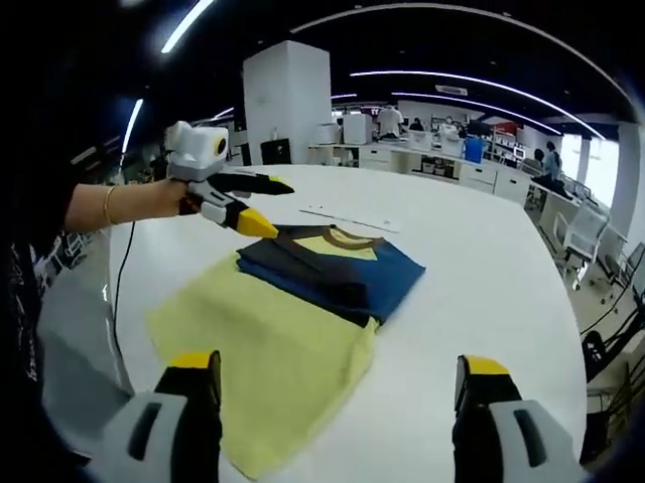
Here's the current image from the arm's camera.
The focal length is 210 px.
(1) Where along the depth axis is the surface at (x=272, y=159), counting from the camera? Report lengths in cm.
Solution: The camera is 258.5 cm from the surface at (x=272, y=159).
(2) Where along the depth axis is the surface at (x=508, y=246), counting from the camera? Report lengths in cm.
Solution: About 39.8 cm from the camera.
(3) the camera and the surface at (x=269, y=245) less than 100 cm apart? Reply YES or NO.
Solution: YES
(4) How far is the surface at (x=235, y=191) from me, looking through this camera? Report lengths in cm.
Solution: Depth: 27.5 cm.
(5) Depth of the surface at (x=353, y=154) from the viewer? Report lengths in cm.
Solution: Close to 328.9 cm.
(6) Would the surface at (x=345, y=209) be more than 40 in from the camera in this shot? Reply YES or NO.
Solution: NO
